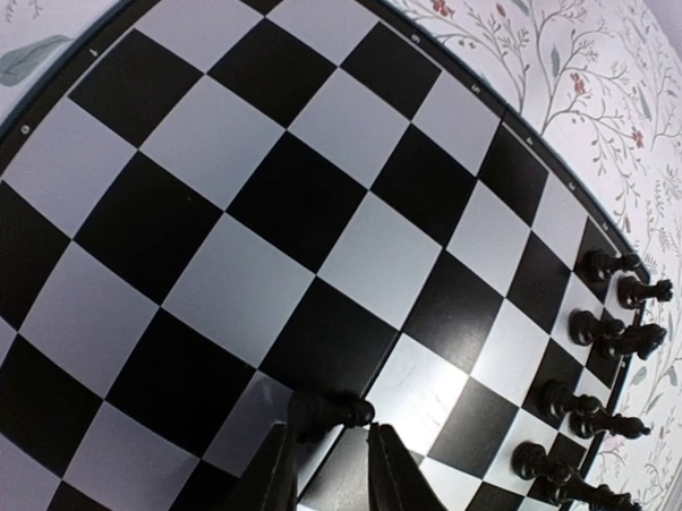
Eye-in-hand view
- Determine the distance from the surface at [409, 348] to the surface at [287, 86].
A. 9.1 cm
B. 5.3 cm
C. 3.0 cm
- A.
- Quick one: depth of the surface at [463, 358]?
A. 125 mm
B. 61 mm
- A.
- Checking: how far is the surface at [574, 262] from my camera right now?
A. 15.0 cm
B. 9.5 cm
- A.
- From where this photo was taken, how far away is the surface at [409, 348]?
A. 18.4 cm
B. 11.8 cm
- B.
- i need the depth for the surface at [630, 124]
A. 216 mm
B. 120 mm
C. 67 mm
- A.
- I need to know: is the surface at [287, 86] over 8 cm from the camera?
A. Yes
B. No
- A.
